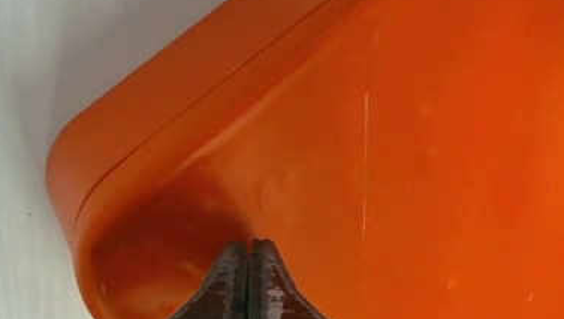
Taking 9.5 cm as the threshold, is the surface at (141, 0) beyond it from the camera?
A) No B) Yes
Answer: B)
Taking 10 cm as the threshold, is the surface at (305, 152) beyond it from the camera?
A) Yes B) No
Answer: A)
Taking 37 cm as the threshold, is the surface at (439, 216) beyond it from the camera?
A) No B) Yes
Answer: A)
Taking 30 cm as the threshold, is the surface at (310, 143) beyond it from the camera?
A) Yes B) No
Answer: B)
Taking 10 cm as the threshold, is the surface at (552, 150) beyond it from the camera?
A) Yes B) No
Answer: A)
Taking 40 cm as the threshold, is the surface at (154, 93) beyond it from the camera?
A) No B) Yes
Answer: A)
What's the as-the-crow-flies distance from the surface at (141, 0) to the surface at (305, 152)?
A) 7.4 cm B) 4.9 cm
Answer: A)
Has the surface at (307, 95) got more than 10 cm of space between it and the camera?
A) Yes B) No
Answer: A)
